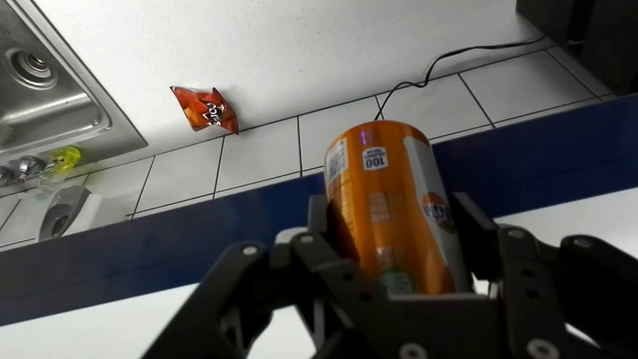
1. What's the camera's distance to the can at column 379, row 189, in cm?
It's 14.5 centimetres away.
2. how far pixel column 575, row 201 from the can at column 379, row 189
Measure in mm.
Around 134 millimetres, point to point.
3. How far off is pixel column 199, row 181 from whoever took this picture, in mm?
Looks like 862 millimetres.
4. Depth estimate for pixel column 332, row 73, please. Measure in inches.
About 33.6 inches.
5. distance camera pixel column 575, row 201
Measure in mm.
Close to 204 millimetres.
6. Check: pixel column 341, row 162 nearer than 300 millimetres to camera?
yes
